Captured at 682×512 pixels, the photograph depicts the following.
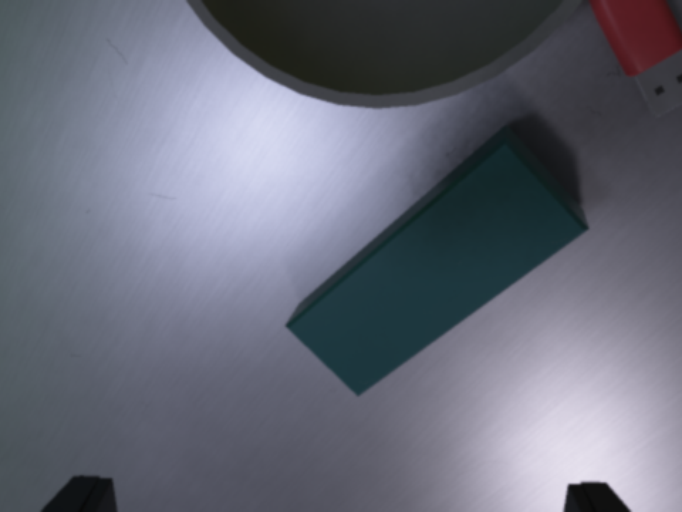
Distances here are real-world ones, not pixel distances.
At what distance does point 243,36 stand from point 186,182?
6.4cm

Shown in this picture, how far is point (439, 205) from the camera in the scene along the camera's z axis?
0.541 feet

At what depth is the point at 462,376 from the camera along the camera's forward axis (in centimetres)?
20.3

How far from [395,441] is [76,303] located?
12.4cm

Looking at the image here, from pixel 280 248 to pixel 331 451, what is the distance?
7.9 cm

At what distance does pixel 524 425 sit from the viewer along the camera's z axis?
0.205 m

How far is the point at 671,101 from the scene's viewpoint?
152 millimetres

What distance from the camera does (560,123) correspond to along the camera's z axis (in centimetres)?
16.6

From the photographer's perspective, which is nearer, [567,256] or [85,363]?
[567,256]

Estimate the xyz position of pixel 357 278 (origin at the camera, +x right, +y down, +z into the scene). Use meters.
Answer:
(0.005, 0.006, 0.179)

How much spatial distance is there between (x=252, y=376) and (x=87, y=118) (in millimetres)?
100

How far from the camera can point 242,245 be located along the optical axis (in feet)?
0.667

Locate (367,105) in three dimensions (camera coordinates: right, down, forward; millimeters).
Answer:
(6, -34, 145)

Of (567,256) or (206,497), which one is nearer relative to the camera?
(567,256)

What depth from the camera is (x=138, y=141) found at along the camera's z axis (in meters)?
0.198

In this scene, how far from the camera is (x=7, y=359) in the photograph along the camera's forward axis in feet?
0.815
